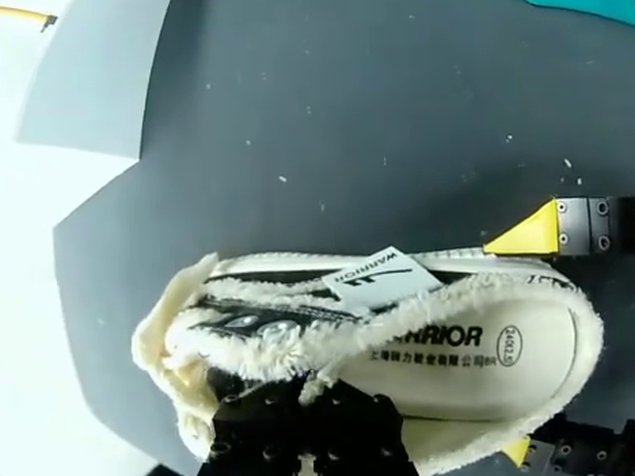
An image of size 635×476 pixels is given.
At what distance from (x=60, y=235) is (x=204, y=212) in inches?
15.53

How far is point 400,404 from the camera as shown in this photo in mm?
113

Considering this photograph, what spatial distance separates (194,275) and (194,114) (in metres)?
0.15

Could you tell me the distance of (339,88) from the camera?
16.2cm

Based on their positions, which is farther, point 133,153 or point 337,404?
point 133,153

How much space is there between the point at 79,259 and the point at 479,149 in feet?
1.54

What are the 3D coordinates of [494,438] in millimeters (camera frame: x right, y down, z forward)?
(74, 78, 78)

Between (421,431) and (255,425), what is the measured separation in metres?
0.08

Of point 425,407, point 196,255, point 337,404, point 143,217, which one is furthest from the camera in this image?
point 143,217

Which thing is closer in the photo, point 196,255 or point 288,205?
point 288,205

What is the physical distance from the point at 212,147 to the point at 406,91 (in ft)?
0.47

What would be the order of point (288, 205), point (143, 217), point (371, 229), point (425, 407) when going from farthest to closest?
point (143, 217)
point (288, 205)
point (371, 229)
point (425, 407)

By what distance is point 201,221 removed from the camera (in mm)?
203

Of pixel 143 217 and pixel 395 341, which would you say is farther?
pixel 143 217

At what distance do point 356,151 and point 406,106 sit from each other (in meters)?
0.04

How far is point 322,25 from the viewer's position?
167 mm

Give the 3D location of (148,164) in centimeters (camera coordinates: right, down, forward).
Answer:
(-16.0, -7.5, 23.5)

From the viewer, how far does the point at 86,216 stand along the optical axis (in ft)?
0.98

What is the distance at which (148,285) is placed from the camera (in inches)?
9.08

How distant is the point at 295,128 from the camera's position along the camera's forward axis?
17.4 centimetres

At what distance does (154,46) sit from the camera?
0.818 feet

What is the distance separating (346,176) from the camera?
0.16 metres

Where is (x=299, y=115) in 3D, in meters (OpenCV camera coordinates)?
(-0.011, -0.079, 0.173)
